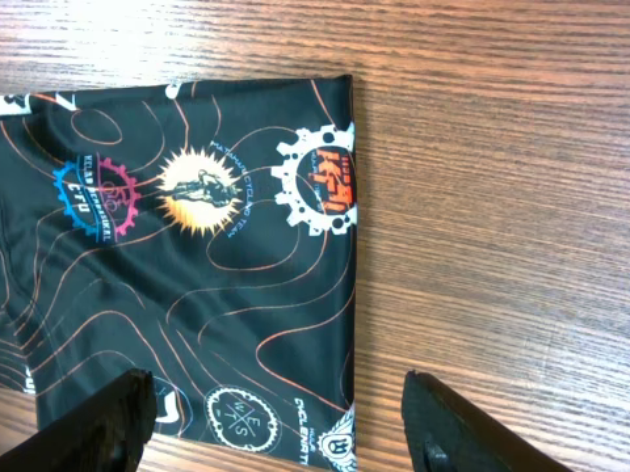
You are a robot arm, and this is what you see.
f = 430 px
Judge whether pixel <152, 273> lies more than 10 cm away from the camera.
Yes.
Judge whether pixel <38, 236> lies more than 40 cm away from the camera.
No.
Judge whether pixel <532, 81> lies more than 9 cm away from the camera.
Yes.
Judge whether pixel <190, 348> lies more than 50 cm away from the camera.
No.
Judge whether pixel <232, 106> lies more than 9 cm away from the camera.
Yes.
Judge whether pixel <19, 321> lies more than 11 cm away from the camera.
Yes.
